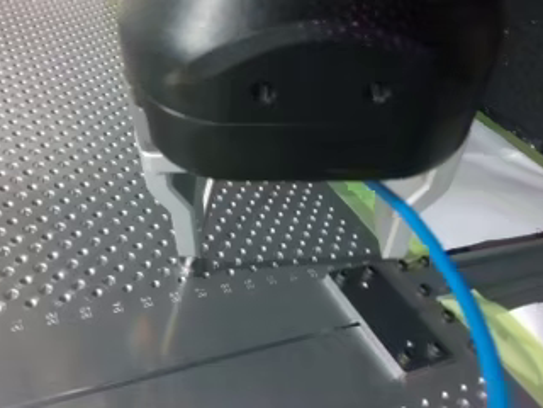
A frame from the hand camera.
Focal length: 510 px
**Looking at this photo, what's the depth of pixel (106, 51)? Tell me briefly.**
The distance from the camera to pixel (106, 51) is 64.9 cm.

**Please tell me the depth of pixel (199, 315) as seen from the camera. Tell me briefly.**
Pixel (199, 315) has a depth from the camera of 34.6 cm.

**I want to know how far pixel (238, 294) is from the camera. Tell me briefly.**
The image puts pixel (238, 294) at a depth of 37.3 cm.

